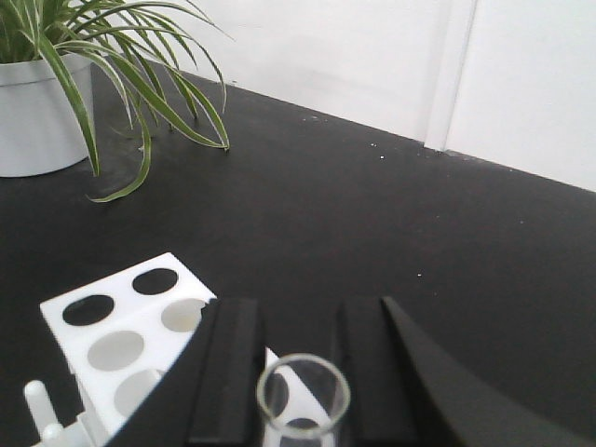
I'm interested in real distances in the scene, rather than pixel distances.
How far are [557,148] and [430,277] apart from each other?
27.9cm

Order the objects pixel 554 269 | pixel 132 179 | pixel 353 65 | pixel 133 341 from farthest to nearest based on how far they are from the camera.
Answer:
pixel 353 65
pixel 132 179
pixel 554 269
pixel 133 341

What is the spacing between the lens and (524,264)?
1.397ft

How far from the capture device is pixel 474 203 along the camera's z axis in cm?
51.8

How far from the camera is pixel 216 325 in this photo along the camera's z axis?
0.355 feet

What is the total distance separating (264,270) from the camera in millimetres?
403

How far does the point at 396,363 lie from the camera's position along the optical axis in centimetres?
9.8

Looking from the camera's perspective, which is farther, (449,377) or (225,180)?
(225,180)

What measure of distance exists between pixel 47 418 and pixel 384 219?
347mm

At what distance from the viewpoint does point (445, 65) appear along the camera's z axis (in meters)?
0.596

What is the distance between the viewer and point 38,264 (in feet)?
1.310

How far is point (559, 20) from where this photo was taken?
50.4cm

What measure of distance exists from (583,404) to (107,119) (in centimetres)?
65.2

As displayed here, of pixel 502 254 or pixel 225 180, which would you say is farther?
pixel 225 180

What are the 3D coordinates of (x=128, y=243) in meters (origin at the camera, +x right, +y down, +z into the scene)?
(-0.159, 0.032, 0.431)

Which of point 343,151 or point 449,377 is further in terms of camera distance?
point 343,151

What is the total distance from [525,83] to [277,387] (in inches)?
21.97

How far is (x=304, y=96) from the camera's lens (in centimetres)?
76.7

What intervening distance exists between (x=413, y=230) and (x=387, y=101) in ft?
0.896

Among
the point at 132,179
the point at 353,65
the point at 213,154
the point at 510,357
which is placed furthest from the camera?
the point at 353,65

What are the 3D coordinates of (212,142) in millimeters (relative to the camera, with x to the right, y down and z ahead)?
(-116, -90, 623)

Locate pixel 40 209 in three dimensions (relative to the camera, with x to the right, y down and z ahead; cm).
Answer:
(-26.4, 0.0, 47.5)

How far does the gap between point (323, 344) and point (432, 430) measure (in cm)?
26.8
